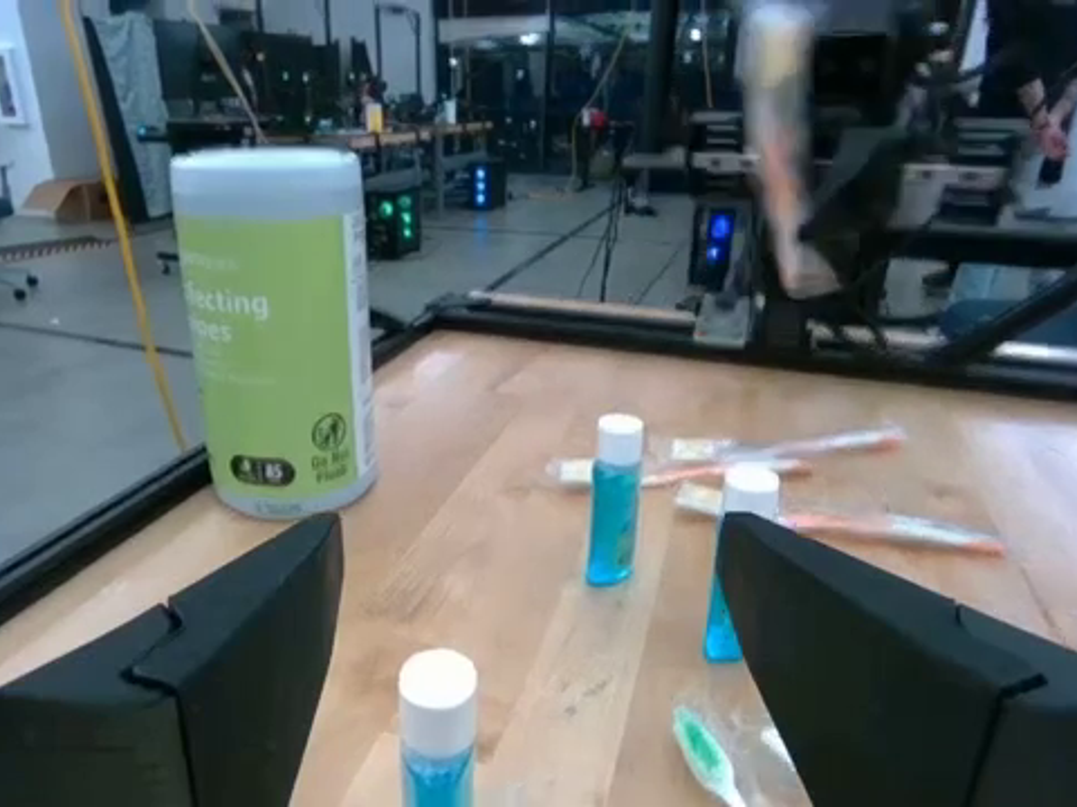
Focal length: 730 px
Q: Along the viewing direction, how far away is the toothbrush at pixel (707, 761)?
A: Around 27.5 cm
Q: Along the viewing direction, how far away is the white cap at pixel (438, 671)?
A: Around 20.7 cm
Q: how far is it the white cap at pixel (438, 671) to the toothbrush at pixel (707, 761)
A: Around 13.5 cm
